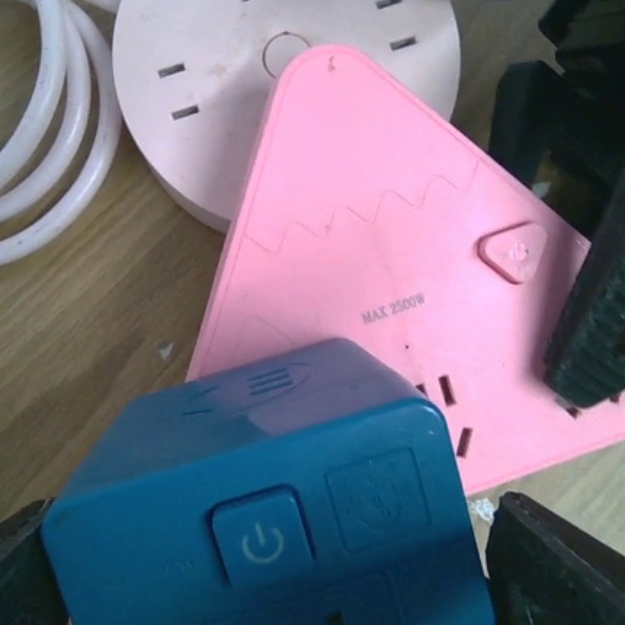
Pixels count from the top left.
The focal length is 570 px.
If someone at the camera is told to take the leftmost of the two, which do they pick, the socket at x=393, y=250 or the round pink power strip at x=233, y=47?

the round pink power strip

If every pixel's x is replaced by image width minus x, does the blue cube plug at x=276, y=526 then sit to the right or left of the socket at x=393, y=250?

right

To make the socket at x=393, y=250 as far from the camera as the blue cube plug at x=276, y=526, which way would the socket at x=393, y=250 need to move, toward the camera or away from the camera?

toward the camera

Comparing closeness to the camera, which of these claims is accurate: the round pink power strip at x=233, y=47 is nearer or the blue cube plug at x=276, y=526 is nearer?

the blue cube plug is nearer

